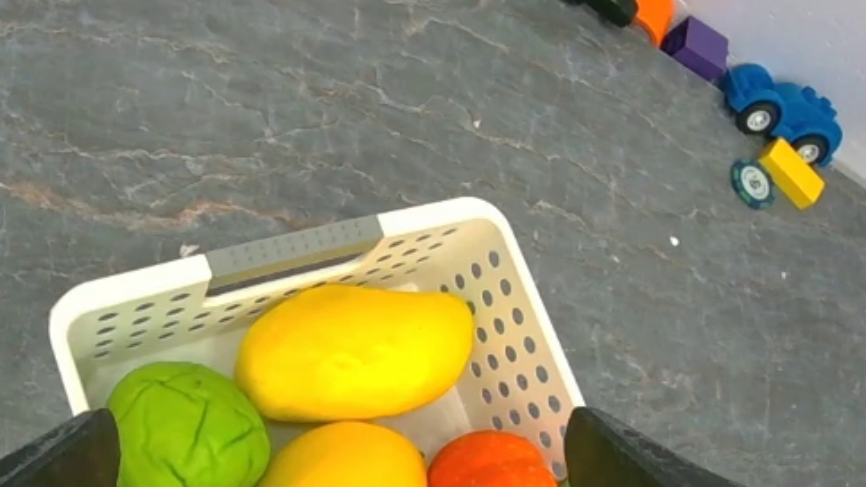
Across the image, toward the basket at (173, 310), which way does the yellow mango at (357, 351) need to go? Left or right? Format: JSON
=> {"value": "left"}
If the camera-carrying gripper advances 200 millimeters, do the fingertips stop short of the point even with the yellow mango? Format: JSON
=> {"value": false}
